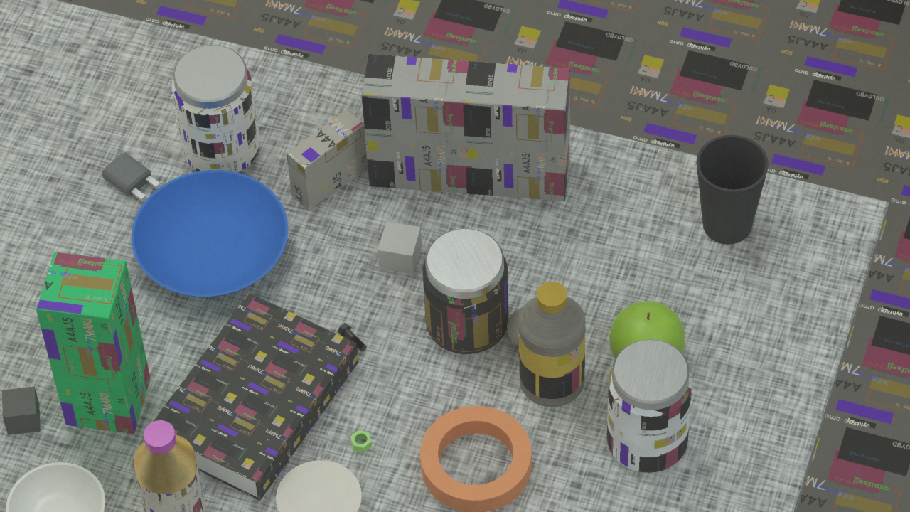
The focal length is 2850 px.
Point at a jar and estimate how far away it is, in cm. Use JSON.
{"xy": [215, 109], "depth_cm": 301.8}
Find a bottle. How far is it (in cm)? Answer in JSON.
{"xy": [552, 347], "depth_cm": 283.7}
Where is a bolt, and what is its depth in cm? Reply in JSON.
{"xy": [351, 336], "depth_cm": 297.0}
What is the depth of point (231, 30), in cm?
407.2
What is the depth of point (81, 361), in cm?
282.2
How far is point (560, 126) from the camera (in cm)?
297.4
